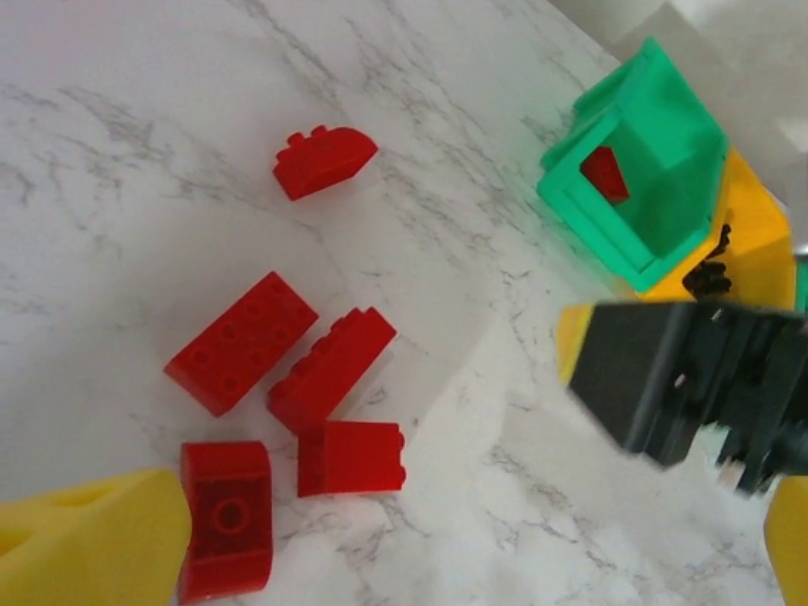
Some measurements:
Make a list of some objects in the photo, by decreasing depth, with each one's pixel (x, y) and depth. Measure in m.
yellow plastic bin: [759, 263]; 0.556 m
green plastic bin: [671, 152]; 0.536 m
red toy brick: [601, 169]; 0.466 m
red toy brick: [325, 158]; 0.298 m
red toy brick: [315, 386]; 0.259 m
red toy brick: [337, 457]; 0.253 m
red toy brick: [219, 367]; 0.244 m
red toy brick: [226, 485]; 0.233 m

